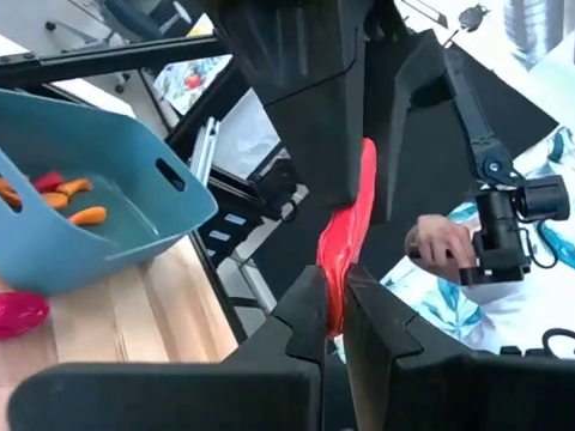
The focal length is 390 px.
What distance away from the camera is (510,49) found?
217.1 cm

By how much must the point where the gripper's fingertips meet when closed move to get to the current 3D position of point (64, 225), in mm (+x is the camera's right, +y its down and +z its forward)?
(-147, -14, 125)

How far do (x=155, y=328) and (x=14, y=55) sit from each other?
302 millimetres

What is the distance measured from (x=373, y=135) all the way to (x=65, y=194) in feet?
1.05

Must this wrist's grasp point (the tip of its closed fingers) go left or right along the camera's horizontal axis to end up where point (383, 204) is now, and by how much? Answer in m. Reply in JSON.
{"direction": "right", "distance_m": 0.019}

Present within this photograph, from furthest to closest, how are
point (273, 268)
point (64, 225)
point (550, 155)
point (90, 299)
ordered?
point (273, 268)
point (550, 155)
point (90, 299)
point (64, 225)

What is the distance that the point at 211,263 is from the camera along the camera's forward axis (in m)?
0.48

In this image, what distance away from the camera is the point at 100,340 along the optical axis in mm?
288

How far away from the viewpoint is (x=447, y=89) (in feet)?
0.62

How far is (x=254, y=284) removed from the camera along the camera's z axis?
227.8 centimetres

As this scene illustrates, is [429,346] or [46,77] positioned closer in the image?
[429,346]

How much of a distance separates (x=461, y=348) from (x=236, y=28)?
11.0cm

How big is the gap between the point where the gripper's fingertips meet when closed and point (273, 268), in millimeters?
2216

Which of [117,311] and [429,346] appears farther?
[117,311]

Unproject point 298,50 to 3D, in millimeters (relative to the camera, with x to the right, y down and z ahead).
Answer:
(3, -49, 115)

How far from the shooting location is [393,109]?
14.0 cm

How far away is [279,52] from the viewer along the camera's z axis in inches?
4.64

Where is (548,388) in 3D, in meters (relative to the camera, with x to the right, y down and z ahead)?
(0.024, 0.016, 0.034)

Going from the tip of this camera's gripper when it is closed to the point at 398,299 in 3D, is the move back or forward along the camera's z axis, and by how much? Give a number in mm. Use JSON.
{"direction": "back", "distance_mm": 29}

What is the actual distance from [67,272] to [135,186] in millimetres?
188

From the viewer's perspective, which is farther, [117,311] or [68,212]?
[68,212]

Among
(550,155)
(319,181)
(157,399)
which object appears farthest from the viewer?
(550,155)

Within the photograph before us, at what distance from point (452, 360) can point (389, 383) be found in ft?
0.07

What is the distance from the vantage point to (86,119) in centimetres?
36.5

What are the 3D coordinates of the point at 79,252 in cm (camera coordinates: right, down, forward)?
(-13.2, 2.3, 24.9)

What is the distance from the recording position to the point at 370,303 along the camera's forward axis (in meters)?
0.08

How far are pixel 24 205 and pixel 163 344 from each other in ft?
0.52
